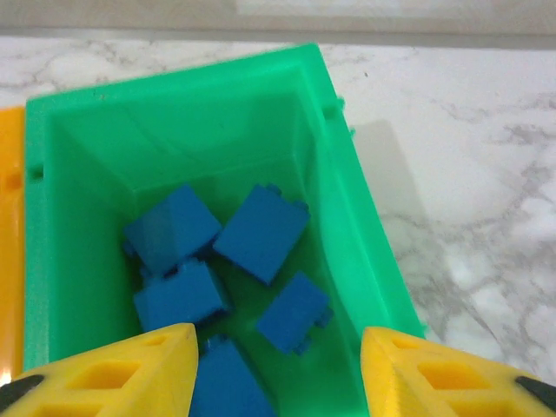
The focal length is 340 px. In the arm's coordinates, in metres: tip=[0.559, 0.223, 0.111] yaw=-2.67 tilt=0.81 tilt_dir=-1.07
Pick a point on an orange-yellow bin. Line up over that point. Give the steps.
Orange-yellow bin: at (16, 221)
Spot straight below the gripper: (284, 345)
Gap right in the image ≈ -0.094 m
Gap up in the image ≈ 0.040 m
Image right, in the arm's axes = (cos(yaw), sin(yaw)) = (cos(-2.67), sin(-2.67)) = (-0.891, -0.454)
Image up, in the arm's axes = (-sin(yaw), cos(yaw)) = (0.454, -0.891)
Move = gap right × image right + gap up × image up = -0.094 × (-0.891, -0.454) + 0.040 × (0.454, -0.891) = (0.102, 0.007) m
Target = tip + move = (0.559, 0.223) + (0.102, 0.007) = (0.661, 0.230) m
Distance to move = √(0.102² + 0.007²) = 0.102 m
Lined up before moving (within 0.02 m)? 0.102 ≥ 0.02, so no
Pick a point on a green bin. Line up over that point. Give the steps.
Green bin: at (224, 128)
Spot straight below the gripper: (284, 345)
Gap right in the image ≈ -0.027 m
Gap up in the image ≈ 0.095 m
Image right, in the arm's axes = (cos(yaw), sin(yaw)) = (cos(-2.67), sin(-2.67)) = (-0.891, -0.454)
Image up, in the arm's axes = (-sin(yaw), cos(yaw)) = (0.454, -0.891)
Move = gap right × image right + gap up × image up = -0.027 × (-0.891, -0.454) + 0.095 × (0.454, -0.891) = (0.067, -0.072) m
Target = tip + move = (0.559, 0.223) + (0.067, -0.072) = (0.626, 0.151) m
Distance to move = √(0.067² + (-0.072)²) = 0.098 m
Lined up before moving (within 0.02 m)? 0.098 ≥ 0.02, so no
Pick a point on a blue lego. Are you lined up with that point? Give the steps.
Blue lego: at (257, 239)
Spot straight below the gripper: (284, 345)
Gap right in the image ≈ -0.012 m
Gap up in the image ≈ 0.047 m
Image right, in the arm's axes = (cos(yaw), sin(yaw)) = (cos(-2.67), sin(-2.67)) = (-0.891, -0.454)
Image up, in the arm's axes = (-sin(yaw), cos(yaw)) = (0.454, -0.891)
Move = gap right × image right + gap up × image up = -0.012 × (-0.891, -0.454) + 0.047 × (0.454, -0.891) = (0.032, -0.036) m
Target = tip + move = (0.559, 0.223) + (0.032, -0.036) = (0.591, 0.187) m
Distance to move = √(0.032² + (-0.036)²) = 0.048 m
Lined up (within 0.02 m)? 0.048 ≥ 0.02, so no
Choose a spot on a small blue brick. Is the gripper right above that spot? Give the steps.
Small blue brick: at (178, 228)
Spot straight below the gripper: (284, 345)
Gap right in the image ≈ -0.050 m
Gap up in the image ≈ 0.052 m
Image right, in the arm's axes = (cos(yaw), sin(yaw)) = (cos(-2.67), sin(-2.67)) = (-0.891, -0.454)
Image up, in the arm's axes = (-sin(yaw), cos(yaw)) = (0.454, -0.891)
Move = gap right × image right + gap up × image up = -0.050 × (-0.891, -0.454) + 0.052 × (0.454, -0.891) = (0.068, -0.024) m
Target = tip + move = (0.559, 0.223) + (0.068, -0.024) = (0.627, 0.199) m
Distance to move = √(0.068² + (-0.024)²) = 0.072 m
Lined up (within 0.02 m)? 0.072 ≥ 0.02, so no
